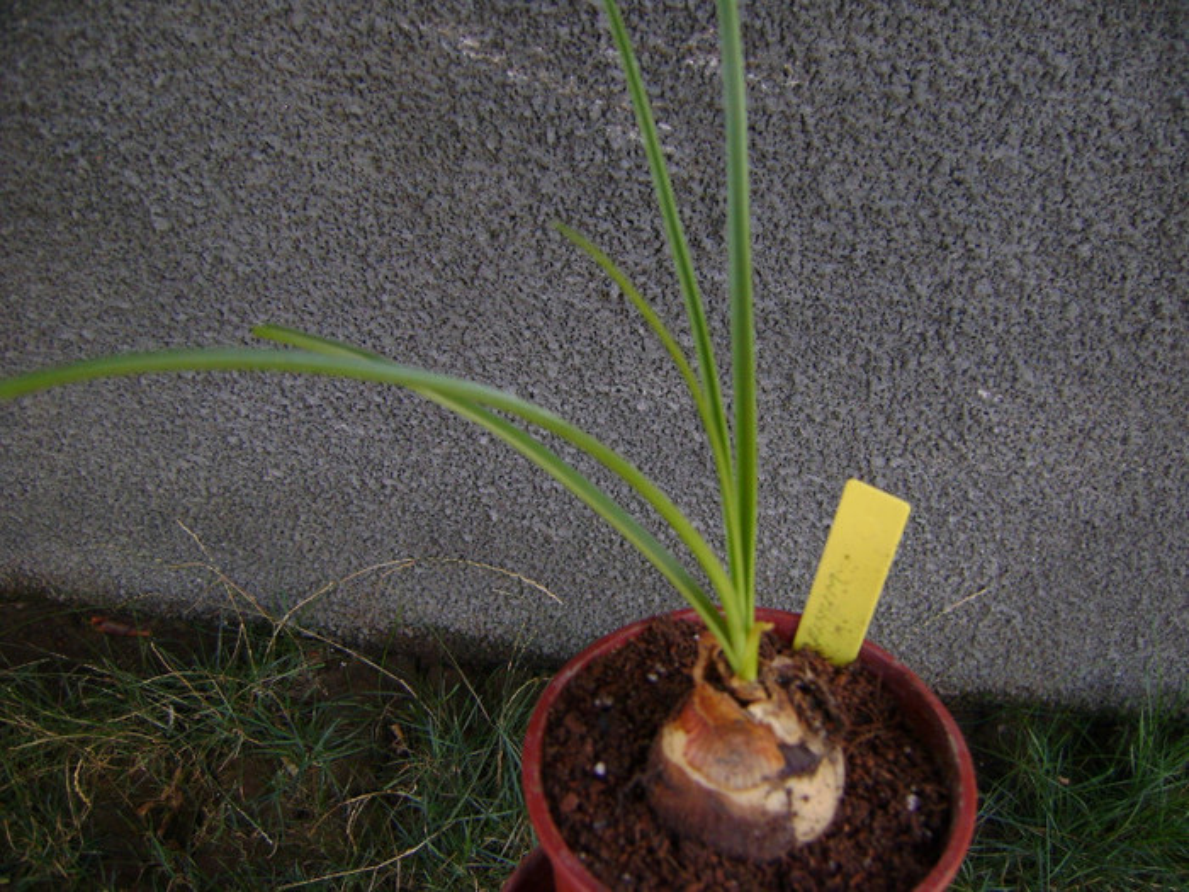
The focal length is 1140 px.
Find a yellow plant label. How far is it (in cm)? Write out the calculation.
Pixel: (851, 571)
Edges: (824, 656), (880, 490)
Apparent size = √((880 - 824)² + (656 - 490)²) = 175 px
Actual size ≈ 6.0 cm
Depth = focal length · actual size / apparent size = 1140 · 6.0 / 175 = 39.1 cm
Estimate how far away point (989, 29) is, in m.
0.493
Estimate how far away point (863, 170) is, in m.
0.529
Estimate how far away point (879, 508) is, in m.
0.378
